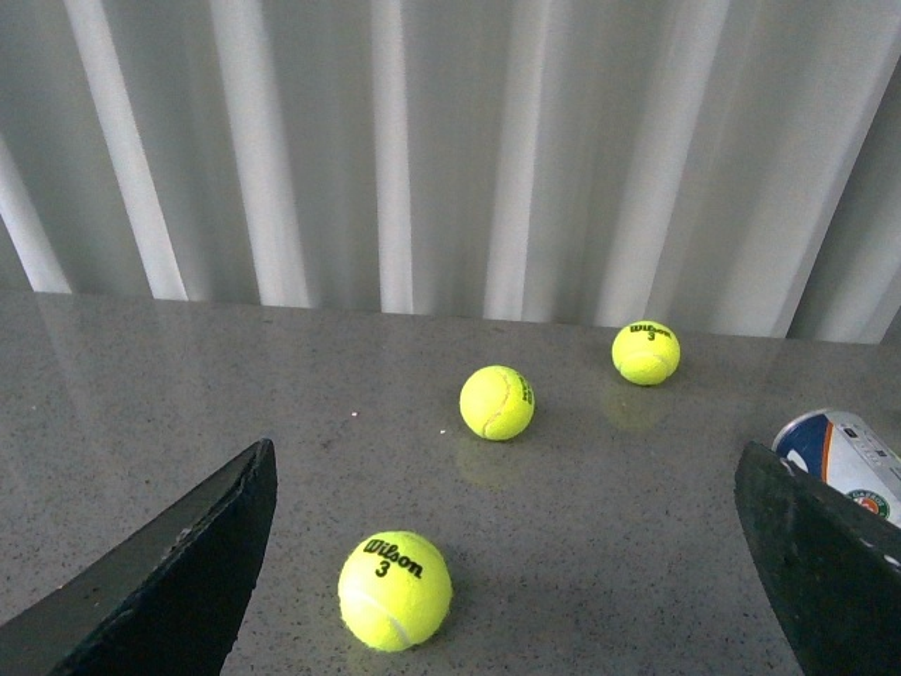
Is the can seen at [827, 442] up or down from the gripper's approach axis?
down
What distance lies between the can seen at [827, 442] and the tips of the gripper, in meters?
approx. 0.397 m
